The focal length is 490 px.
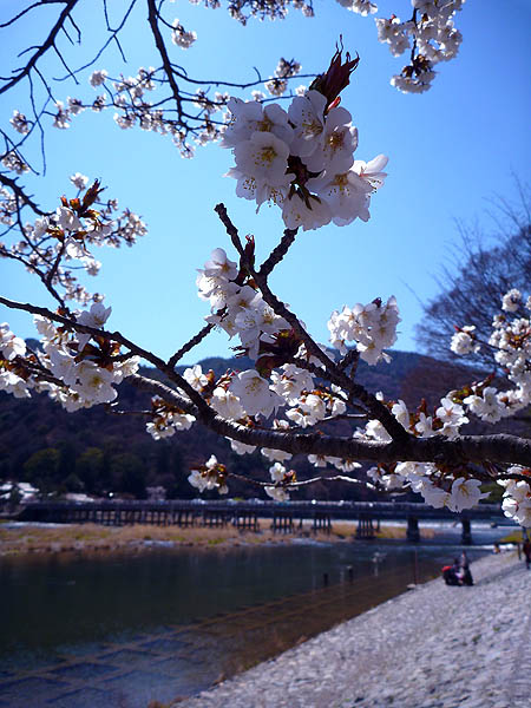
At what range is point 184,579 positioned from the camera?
2212 cm

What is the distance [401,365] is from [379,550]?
135ft

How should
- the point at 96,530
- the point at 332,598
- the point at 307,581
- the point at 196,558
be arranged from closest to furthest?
the point at 332,598
the point at 307,581
the point at 196,558
the point at 96,530

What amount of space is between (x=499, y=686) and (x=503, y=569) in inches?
699

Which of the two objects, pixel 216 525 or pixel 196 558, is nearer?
pixel 196 558

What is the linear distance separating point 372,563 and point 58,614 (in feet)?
71.4

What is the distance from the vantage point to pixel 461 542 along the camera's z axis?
48.5 meters

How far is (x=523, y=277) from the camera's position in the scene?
12484 mm

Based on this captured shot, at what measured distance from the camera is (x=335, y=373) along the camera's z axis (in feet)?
4.84

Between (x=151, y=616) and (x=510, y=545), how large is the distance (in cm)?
3175

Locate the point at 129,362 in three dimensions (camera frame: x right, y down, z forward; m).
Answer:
(-0.66, 0.04, 2.34)

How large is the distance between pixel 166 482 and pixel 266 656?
72159 mm

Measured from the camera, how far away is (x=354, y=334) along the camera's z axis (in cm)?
234

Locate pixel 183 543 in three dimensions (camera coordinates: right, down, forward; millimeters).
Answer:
(-6661, 15382, 39406)

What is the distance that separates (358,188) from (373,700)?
6718 mm

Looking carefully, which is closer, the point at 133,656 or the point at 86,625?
the point at 133,656

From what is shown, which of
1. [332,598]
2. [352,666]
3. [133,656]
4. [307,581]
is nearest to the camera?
[352,666]

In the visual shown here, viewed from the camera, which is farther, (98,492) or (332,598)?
(98,492)

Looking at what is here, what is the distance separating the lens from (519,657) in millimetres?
5738

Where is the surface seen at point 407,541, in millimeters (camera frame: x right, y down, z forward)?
(15423, 20286, 52625)

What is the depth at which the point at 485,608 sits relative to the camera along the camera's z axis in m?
11.1

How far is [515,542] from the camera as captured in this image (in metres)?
38.8

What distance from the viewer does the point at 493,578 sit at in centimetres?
1742
